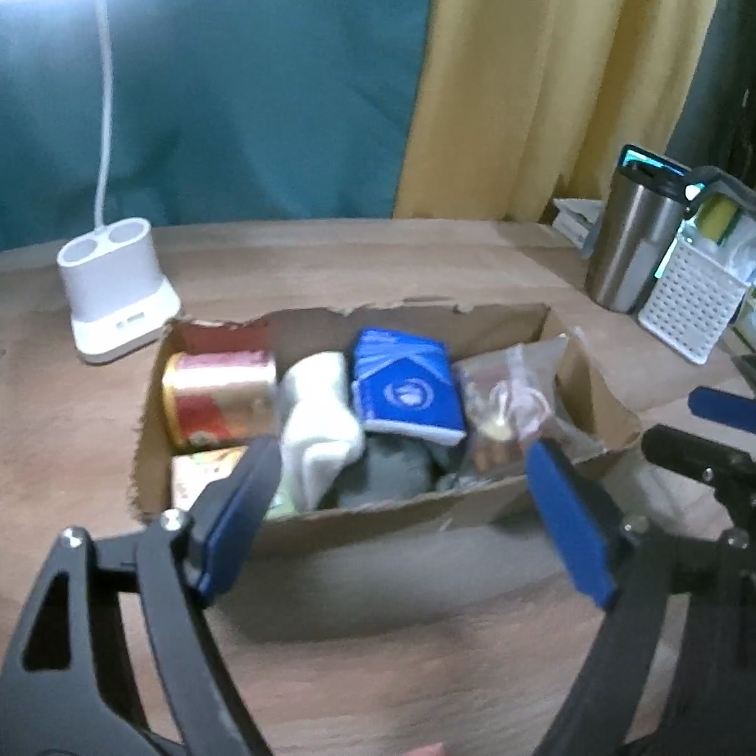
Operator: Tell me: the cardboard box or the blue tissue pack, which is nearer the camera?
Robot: The blue tissue pack.
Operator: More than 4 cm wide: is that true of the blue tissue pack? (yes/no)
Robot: Yes.
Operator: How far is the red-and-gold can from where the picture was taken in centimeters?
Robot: 18.1 cm.
